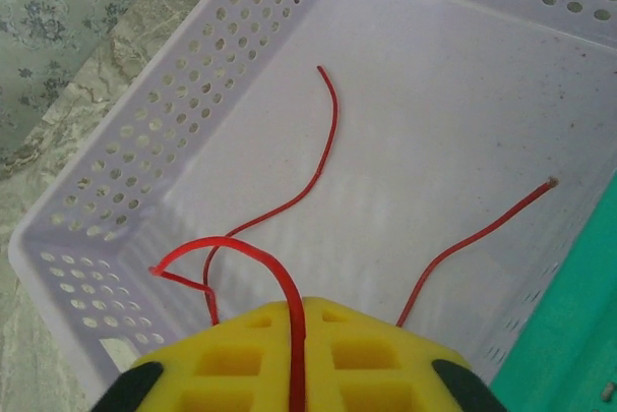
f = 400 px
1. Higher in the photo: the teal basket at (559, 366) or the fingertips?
the fingertips
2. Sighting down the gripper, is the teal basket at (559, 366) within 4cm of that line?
no
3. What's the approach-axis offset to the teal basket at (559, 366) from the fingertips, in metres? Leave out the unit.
0.008
